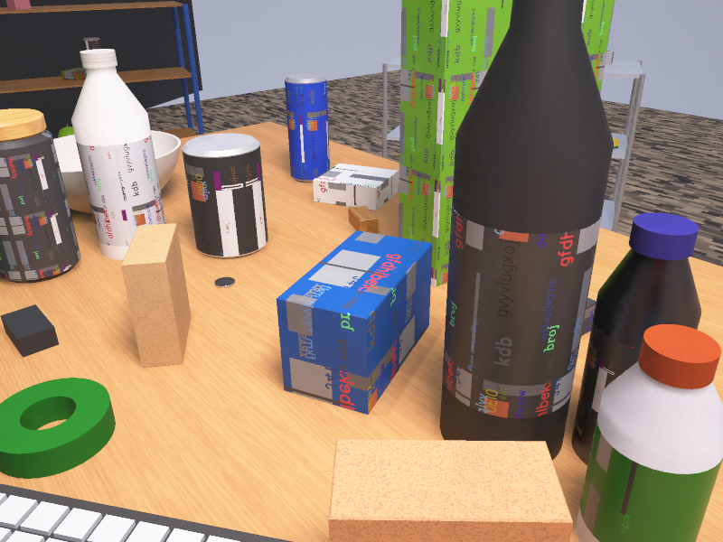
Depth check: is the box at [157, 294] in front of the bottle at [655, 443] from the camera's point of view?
No.
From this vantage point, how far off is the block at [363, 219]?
Estimated at 66.2 centimetres.
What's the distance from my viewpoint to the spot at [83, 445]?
Approximately 36.9 centimetres.
